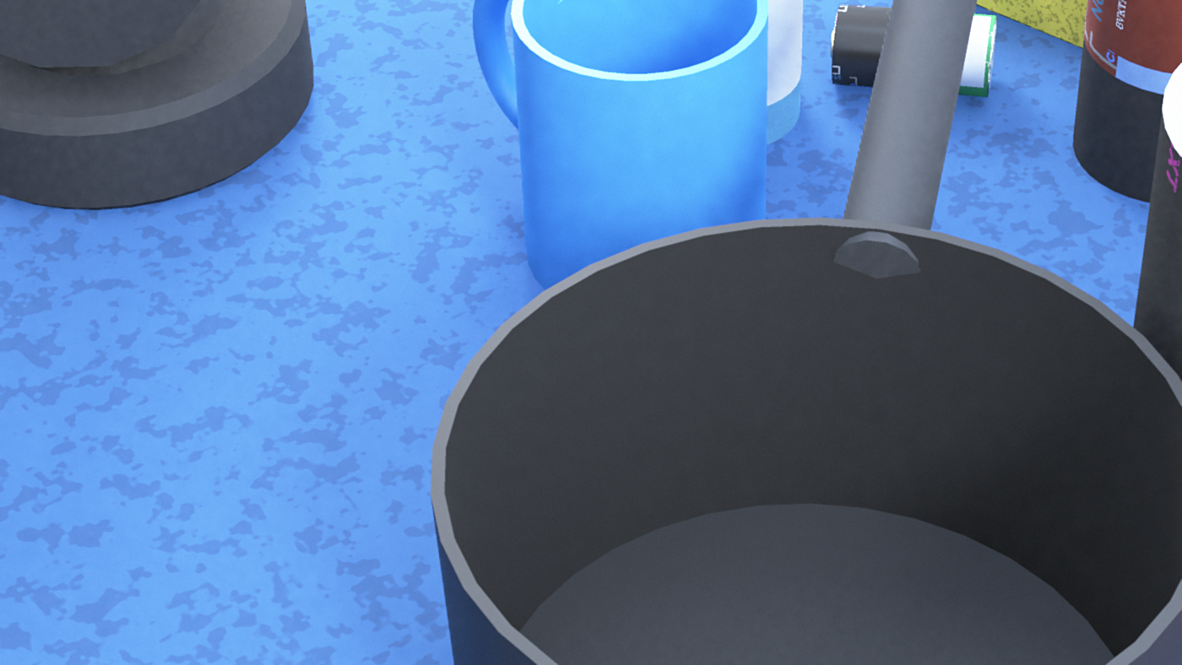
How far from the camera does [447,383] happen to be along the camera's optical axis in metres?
0.73

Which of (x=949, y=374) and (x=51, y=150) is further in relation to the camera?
(x=51, y=150)

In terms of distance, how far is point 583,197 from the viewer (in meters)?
0.72

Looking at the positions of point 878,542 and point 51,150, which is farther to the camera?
point 51,150

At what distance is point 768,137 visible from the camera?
0.81 metres

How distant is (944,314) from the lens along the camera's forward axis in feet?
2.07

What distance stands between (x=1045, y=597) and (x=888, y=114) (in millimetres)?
128

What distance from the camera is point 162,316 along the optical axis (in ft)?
2.48

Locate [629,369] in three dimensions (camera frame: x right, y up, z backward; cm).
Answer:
(0.9, -0.9, -63.7)

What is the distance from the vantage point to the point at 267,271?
77.0cm

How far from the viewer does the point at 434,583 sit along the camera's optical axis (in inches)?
26.30

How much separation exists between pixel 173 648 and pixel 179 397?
97 mm

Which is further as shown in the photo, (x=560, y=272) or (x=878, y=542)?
(x=560, y=272)

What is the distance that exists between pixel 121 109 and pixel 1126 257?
303 mm

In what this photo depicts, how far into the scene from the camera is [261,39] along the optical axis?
0.80 meters

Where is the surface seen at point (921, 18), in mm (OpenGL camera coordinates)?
(86, 81, -668)

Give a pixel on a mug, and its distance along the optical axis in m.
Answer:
(629, 129), 0.702 m

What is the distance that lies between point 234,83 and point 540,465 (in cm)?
21.4
